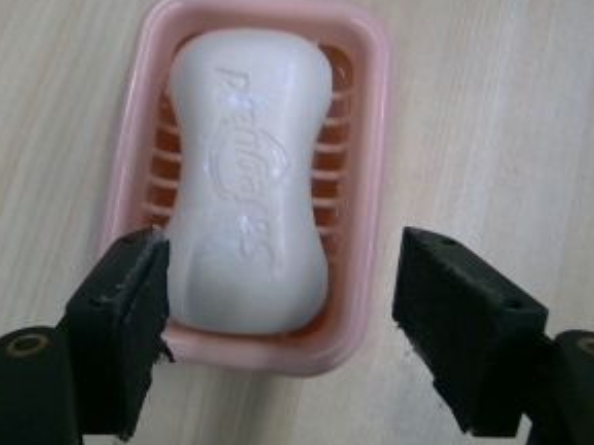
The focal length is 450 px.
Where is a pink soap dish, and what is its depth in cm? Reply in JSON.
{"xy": [306, 351], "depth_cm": 13.2}
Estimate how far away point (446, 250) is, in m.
0.09
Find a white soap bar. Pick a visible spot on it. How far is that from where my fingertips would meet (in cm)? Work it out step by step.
Where the fingertips would meet: at (281, 262), depth ≈ 11.4 cm
White soap bar: at (250, 75), depth ≈ 12.7 cm
Ahead = object depth - fingertip depth = 12.7 - 11.4 = 1.3 cm
Right of the fingertips ≈ -0.8 cm
Down from the fingertips ≈ -5.2 cm
Total distance = √(ahead² + right² + down²) = √(1.3² + (-0.8)² + (-5.2)²) = 5.4 cm
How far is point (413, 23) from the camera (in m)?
0.18
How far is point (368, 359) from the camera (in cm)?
16.1
